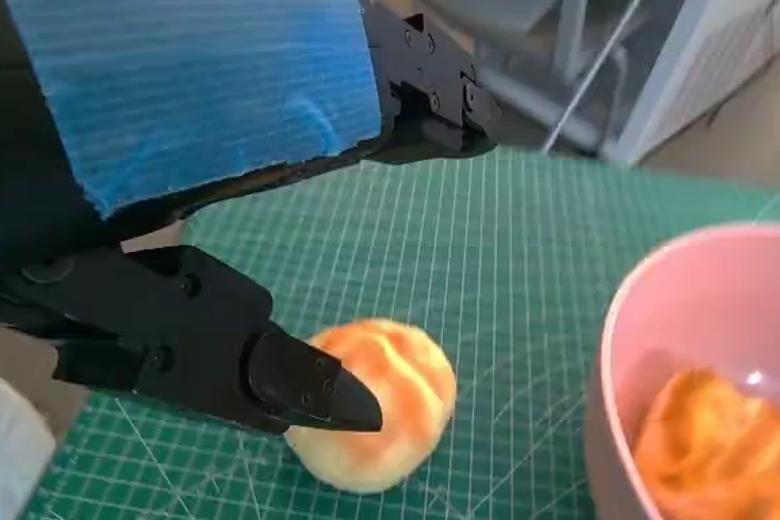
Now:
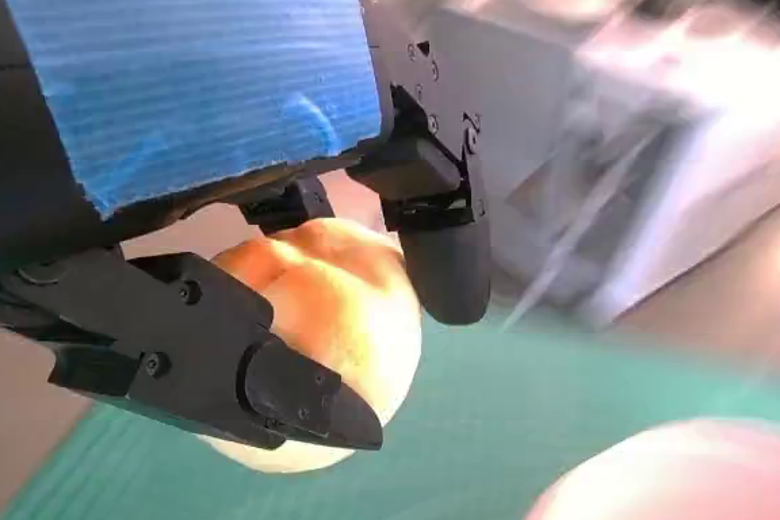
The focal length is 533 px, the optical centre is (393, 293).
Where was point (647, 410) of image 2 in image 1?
[679, 221]
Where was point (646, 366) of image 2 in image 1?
[677, 181]
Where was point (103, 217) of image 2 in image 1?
on the gripper
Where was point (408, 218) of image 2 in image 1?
moved
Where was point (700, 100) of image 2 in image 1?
out of view
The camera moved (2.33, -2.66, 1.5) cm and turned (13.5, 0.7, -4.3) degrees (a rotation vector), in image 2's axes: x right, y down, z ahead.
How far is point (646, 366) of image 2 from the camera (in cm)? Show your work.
Same point in image 1: (677, 181)
Lens distortion: small
Without the rotation = (677, 181) rotated by (-13.5, -0.7, 4.3) degrees = (667, 329)
Parallax in y = 329 - 366 = -37 px
Pixels from centre = 329 - 293 = 36 px
Depth = (focal length × move down - pixels from centre × move ahead) / parallax = (533 × (-2.66) - 36 × 1.5) / (-37) = (-1417.78 - 54) / (-37) = -1471.78 / (-37) = 39.8 cm
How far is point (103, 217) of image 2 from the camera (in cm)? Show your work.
Same point in image 1: it moves with the camera, so can't triangulate
Depth by eye ≈ 5.6 cm
